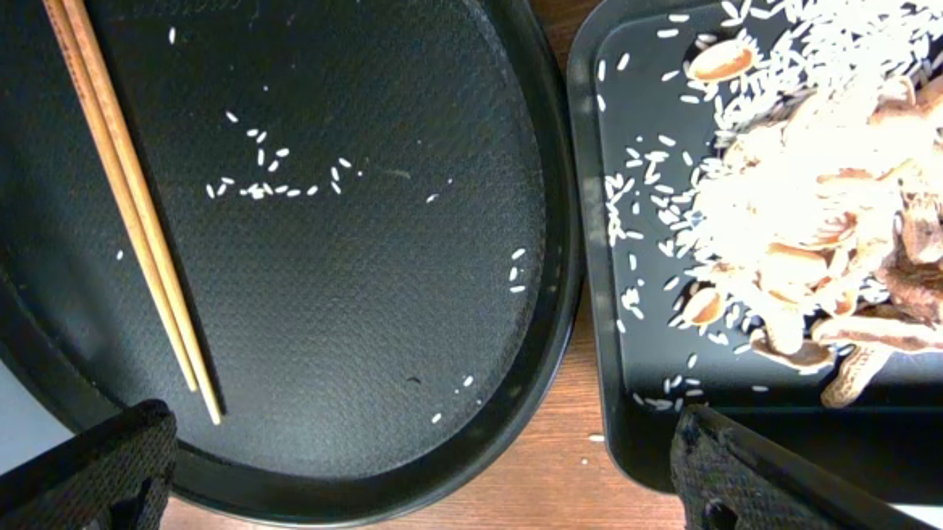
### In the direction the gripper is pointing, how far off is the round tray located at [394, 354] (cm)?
14.3 centimetres along the approach axis.

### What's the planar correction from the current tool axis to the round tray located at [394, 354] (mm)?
It's 14 millimetres left and 91 millimetres down.

